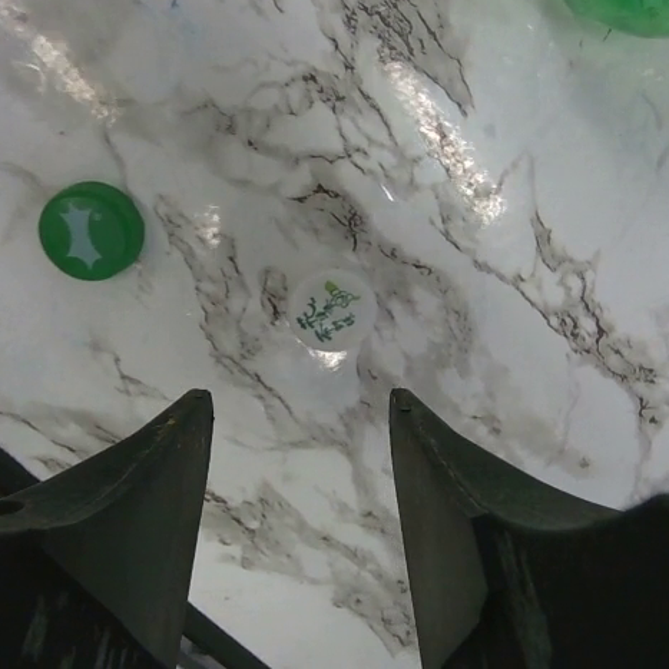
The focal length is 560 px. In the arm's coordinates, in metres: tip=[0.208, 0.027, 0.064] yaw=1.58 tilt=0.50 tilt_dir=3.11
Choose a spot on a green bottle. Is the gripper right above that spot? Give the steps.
Green bottle: pixel (643, 9)
Going straight down, the gripper lands at: (300, 329)
Gap right in the picture ≈ 0.082 m
Gap up in the picture ≈ 0.094 m
Picture right, in the arm's axes = (cos(yaw), sin(yaw)) = (cos(1.58), sin(1.58)) = (-0.009, 1.000)
Picture up, in the arm's axes = (-sin(yaw), cos(yaw)) = (-1.000, -0.009)
Move = gap right · picture right + gap up · picture up = 0.082 · (-0.009, 1.000) + 0.094 · (-1.000, -0.009) = (-0.095, 0.081) m
Goal = tip + move = (0.208, 0.027) + (-0.095, 0.081) = (0.113, 0.108) m
Distance to move = √((-0.095)² + 0.081²) = 0.125 m
Lined up (within 0.02 m)? 0.125 ≥ 0.02, so no
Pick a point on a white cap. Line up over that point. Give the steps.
White cap: pixel (333, 304)
Going straight down, the gripper lands at: (300, 329)
Gap right in the picture ≈ 0.011 m
Gap up in the picture ≈ 0.010 m
Picture right, in the arm's axes = (cos(yaw), sin(yaw)) = (cos(1.58), sin(1.58)) = (-0.009, 1.000)
Picture up, in the arm's axes = (-sin(yaw), cos(yaw)) = (-1.000, -0.009)
Move = gap right · picture right + gap up · picture up = 0.011 · (-0.009, 1.000) + 0.010 · (-1.000, -0.009) = (-0.010, 0.011) m
Goal = tip + move = (0.208, 0.027) + (-0.010, 0.011) = (0.198, 0.038) m
Distance to move = √((-0.010)² + 0.011²) = 0.015 m
Already lined up (within 0.02 m)? 0.015 < 0.02, so yes
